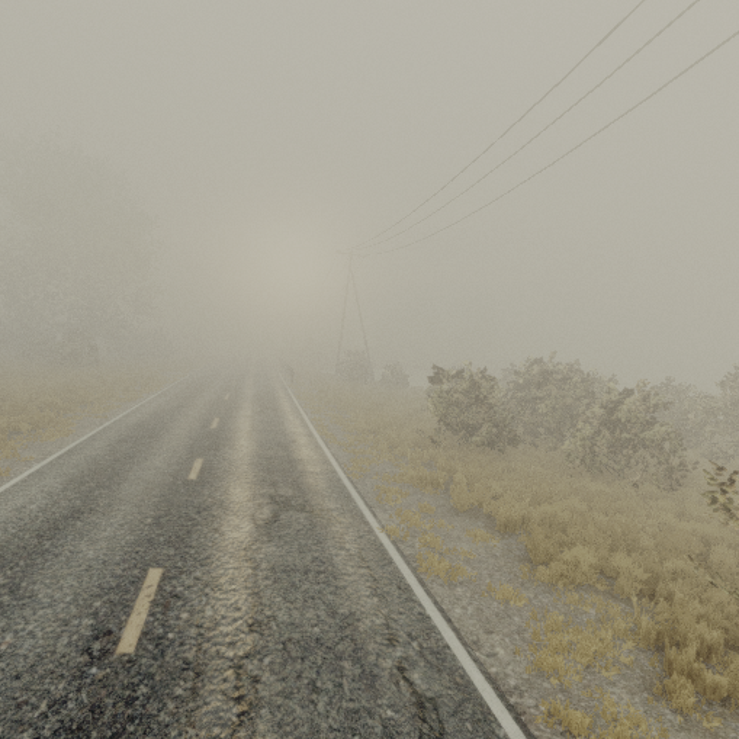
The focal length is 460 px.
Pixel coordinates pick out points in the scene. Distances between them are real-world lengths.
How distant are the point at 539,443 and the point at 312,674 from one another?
14.7m

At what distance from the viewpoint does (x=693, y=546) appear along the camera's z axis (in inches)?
341

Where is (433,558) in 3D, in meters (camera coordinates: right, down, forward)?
(1.05, 3.18, 7.91)

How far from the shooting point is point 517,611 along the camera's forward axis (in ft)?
22.1

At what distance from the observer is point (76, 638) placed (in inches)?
191

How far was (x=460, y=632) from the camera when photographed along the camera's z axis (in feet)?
19.8

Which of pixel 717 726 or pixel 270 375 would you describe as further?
pixel 270 375

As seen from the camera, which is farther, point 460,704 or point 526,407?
point 526,407

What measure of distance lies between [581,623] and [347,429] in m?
12.8

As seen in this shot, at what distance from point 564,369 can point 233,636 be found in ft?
51.6

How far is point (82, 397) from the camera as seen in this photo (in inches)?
779

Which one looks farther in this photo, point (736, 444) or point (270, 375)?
point (270, 375)

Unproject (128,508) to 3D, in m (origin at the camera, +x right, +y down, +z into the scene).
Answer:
(-4.44, 2.57, 8.37)

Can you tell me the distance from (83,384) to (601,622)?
89.8 feet

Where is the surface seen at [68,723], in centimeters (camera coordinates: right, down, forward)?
(-251, 296, 381)

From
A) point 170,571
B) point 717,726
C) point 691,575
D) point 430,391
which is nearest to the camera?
point 717,726

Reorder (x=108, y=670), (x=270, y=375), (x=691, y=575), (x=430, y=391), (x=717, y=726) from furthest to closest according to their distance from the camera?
(x=270, y=375), (x=430, y=391), (x=691, y=575), (x=717, y=726), (x=108, y=670)

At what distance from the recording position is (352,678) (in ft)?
15.6

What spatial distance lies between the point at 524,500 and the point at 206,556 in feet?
25.1

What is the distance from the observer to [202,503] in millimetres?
8960

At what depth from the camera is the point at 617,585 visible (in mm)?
7576
